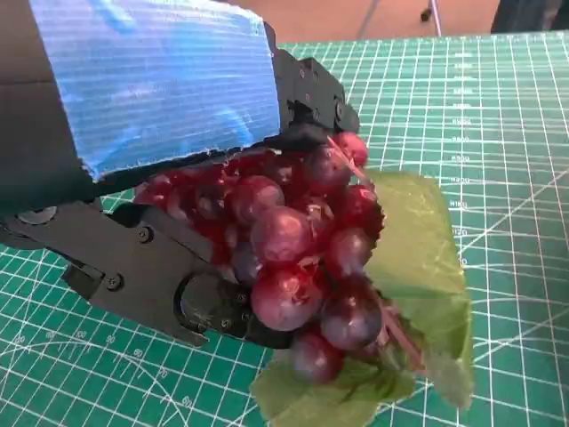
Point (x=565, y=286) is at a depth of 13.0 cm.
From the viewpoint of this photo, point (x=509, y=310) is 12.8 cm away.
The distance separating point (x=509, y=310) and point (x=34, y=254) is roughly 23.0 cm.
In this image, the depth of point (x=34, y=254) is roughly 18.9 cm.
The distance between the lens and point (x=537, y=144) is 17.8 cm.
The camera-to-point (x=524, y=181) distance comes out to 16.6 cm.
